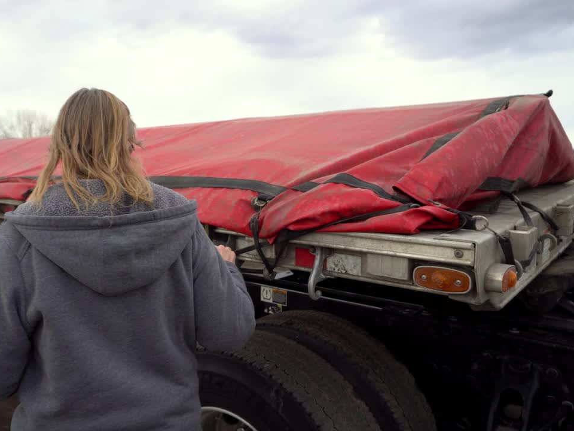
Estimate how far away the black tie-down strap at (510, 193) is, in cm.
226.2
